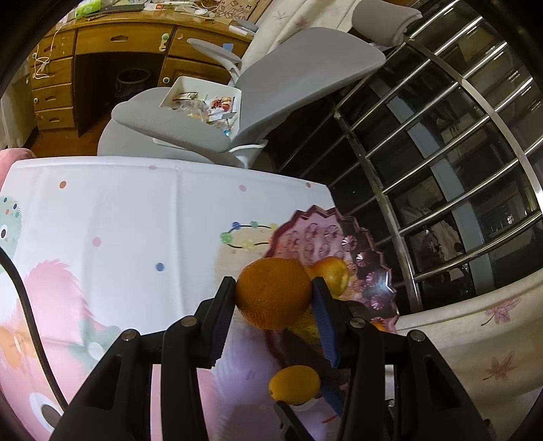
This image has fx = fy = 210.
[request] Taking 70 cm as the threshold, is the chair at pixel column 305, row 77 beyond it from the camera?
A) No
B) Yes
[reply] A
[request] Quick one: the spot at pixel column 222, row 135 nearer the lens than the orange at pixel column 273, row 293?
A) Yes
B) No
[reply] B
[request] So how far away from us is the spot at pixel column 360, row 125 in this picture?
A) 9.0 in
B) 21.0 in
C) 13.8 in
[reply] B
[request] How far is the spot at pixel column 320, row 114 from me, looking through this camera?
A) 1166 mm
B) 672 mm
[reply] B
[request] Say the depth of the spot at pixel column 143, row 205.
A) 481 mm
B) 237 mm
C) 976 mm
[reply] B
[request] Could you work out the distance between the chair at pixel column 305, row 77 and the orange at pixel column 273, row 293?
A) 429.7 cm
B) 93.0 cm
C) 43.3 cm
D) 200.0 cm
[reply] C
